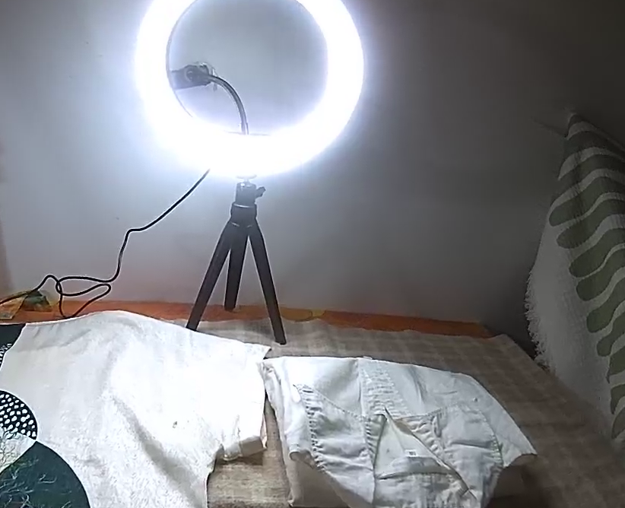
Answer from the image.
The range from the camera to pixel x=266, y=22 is 53.7 centimetres.
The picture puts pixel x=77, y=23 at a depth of 51.5 centimetres.
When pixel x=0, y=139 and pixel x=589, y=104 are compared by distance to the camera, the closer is pixel x=0, y=139.
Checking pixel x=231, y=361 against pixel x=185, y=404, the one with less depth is pixel x=185, y=404.
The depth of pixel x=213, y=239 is 64.5 centimetres.
